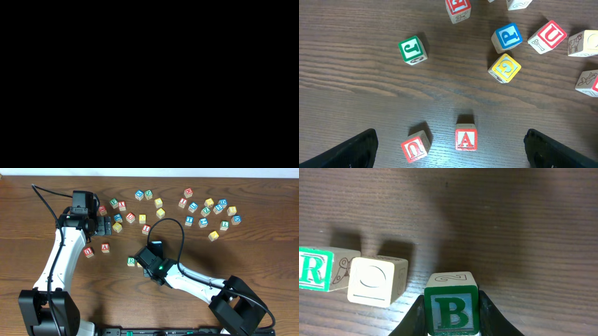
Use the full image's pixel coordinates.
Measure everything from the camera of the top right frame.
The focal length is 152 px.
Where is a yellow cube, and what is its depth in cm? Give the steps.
Position in the image: (504, 67)
Opposite edges: (495, 61), (513, 76)
Apparent size = √((513 − 495)² + (76 − 61)²) = 23 px
Real size ≈ 3.2 cm
Distance = focal length × real size ÷ apparent size = 152 × 3.2 ÷ 23 = 21.1 cm
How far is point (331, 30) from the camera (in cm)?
25.4
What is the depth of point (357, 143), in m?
0.079
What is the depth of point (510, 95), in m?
0.235
